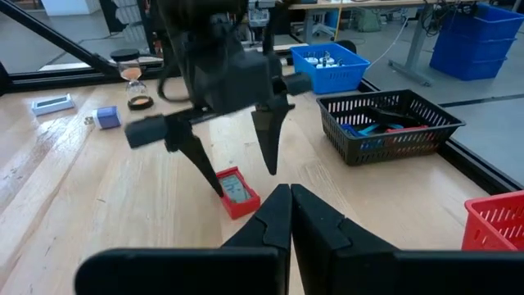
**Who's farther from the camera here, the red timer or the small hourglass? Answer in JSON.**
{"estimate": "small hourglass"}

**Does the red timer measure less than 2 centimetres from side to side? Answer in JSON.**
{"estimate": false}

